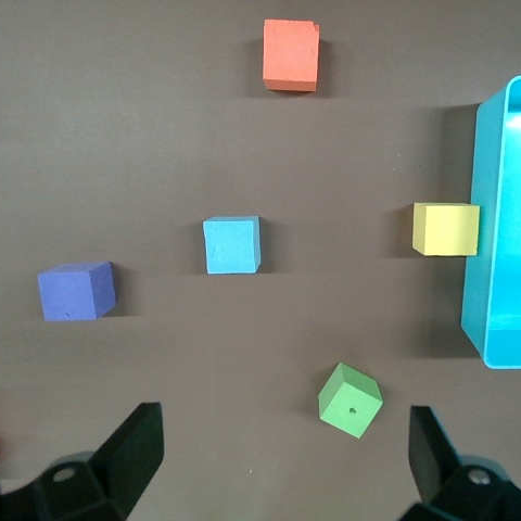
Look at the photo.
Query: What distance is the top block near (x=291, y=40) from the camera at?
Result: That's 0.451 m.
